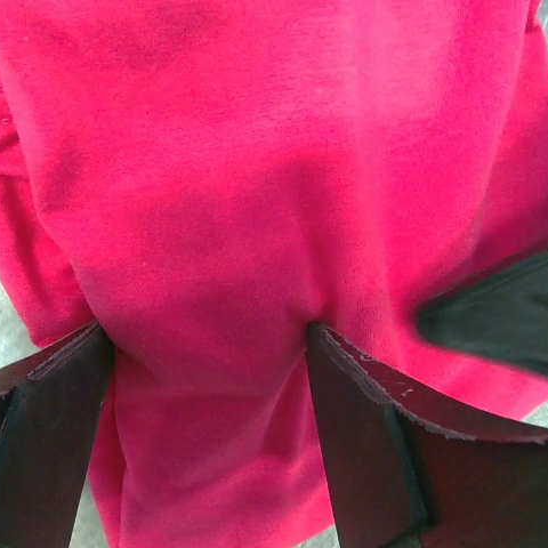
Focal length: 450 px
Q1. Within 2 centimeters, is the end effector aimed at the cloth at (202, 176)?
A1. Nope.

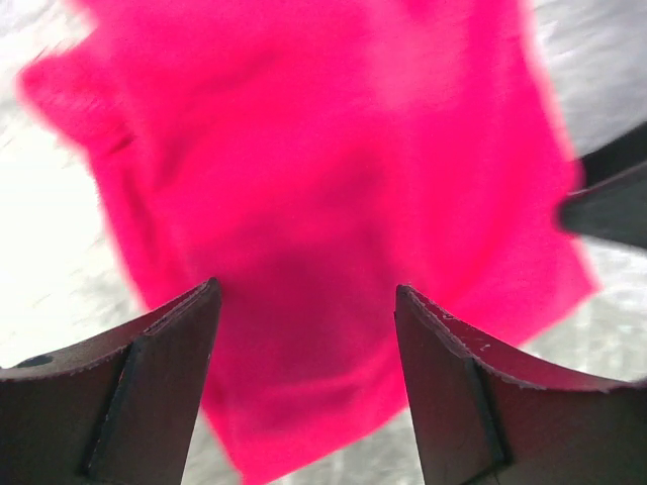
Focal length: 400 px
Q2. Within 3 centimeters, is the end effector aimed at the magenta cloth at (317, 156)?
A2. Yep.

